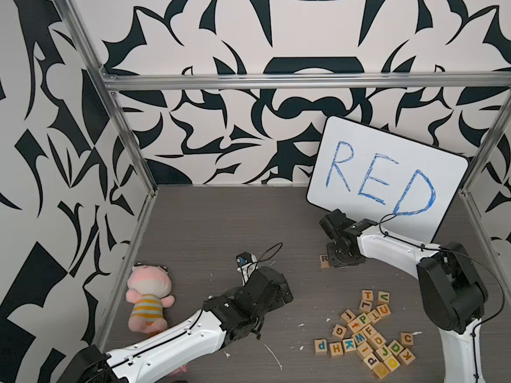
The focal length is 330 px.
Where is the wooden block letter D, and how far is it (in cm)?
(395, 347), 83.6 cm
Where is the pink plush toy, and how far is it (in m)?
(150, 286), 0.893 m
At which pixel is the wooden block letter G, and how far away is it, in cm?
(338, 332), 85.9 cm
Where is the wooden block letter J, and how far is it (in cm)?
(384, 352), 83.1 cm
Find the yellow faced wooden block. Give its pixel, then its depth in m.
(380, 370), 0.804 m
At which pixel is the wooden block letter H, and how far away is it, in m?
(336, 348), 0.835 m
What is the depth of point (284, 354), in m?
0.854
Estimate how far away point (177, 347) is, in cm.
50.9
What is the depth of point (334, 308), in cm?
93.0
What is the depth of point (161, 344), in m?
0.490
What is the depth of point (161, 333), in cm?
51.2
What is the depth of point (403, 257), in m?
0.614
